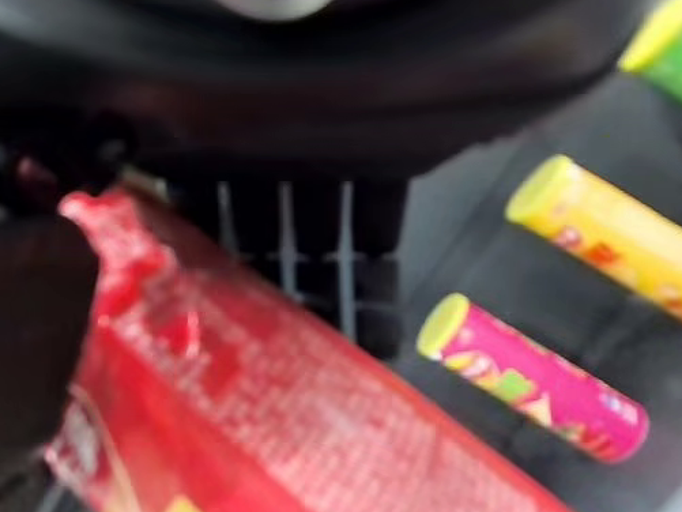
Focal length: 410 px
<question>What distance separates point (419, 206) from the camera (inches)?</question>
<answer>approximately 19.3 inches</answer>
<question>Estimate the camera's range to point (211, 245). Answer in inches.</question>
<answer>approximately 3.7 inches</answer>
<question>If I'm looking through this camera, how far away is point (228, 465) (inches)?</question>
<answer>approximately 2.9 inches</answer>
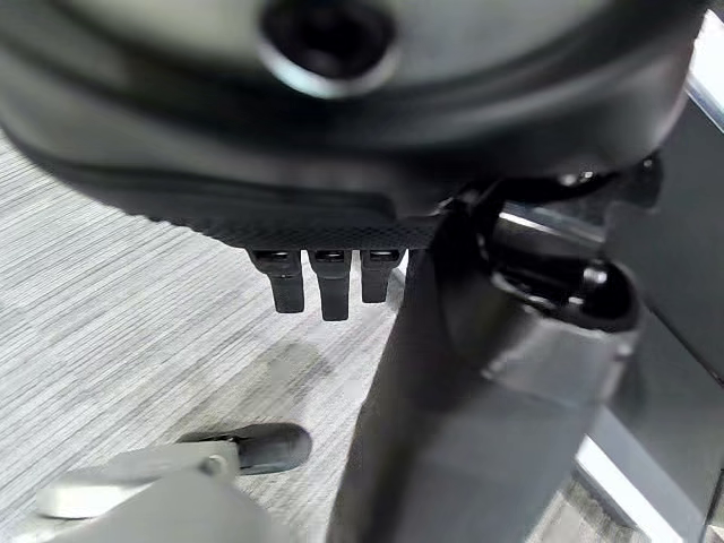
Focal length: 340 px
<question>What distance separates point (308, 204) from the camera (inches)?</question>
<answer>approximately 2.6 inches</answer>
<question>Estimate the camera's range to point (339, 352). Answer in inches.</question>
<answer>approximately 24.3 inches</answer>
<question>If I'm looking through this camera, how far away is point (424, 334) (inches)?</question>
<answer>approximately 3.0 inches</answer>
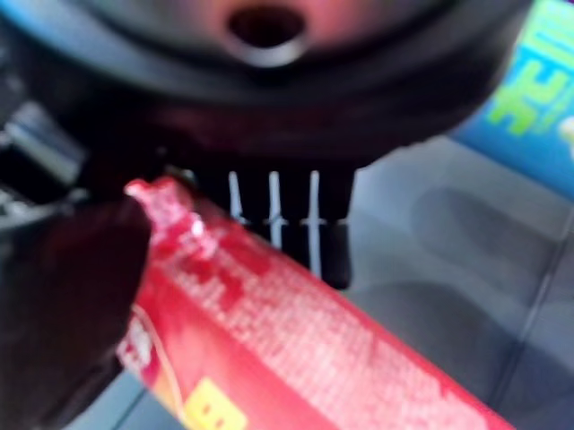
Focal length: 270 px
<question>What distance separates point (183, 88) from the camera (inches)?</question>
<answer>approximately 1.9 inches</answer>
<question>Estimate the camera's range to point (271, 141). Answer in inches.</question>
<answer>approximately 2.4 inches</answer>
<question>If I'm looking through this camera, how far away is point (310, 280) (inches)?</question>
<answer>approximately 3.7 inches</answer>
